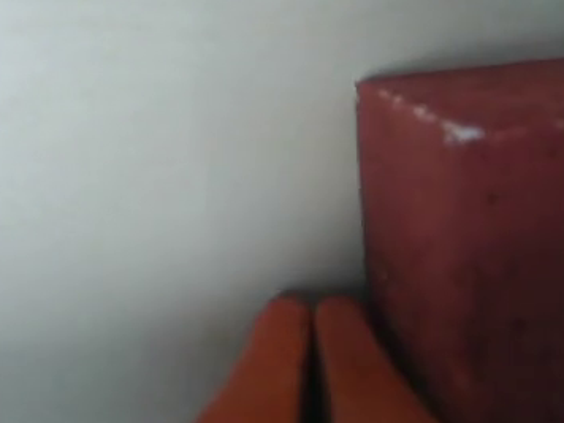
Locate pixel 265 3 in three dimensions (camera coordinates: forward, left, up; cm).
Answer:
(11.4, 0.2, 3.1)

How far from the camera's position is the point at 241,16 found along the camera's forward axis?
0.373 ft

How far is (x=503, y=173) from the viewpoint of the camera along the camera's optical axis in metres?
0.080

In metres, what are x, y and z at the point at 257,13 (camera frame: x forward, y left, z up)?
(0.114, 0.004, 0.029)

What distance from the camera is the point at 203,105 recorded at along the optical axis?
4.57 inches

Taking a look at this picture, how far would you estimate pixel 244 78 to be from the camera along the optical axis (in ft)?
0.381

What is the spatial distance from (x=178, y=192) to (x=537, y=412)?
59mm

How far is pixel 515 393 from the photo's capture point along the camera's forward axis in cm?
8.7

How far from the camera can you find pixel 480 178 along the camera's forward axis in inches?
3.17

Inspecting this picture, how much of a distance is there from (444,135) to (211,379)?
0.063m

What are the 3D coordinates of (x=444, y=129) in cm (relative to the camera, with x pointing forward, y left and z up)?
(8.3, -1.8, 0.9)

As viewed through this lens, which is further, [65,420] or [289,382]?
[65,420]

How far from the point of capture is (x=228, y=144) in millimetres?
118

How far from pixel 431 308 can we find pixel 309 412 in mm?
21

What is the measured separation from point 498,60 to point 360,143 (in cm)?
2.6

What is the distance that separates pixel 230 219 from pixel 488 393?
0.162ft

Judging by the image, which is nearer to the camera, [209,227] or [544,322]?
[544,322]

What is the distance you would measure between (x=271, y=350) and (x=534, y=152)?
0.041 meters

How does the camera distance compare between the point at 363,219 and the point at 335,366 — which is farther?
the point at 363,219

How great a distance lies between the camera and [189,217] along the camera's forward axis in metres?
0.120

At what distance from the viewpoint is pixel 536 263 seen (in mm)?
83
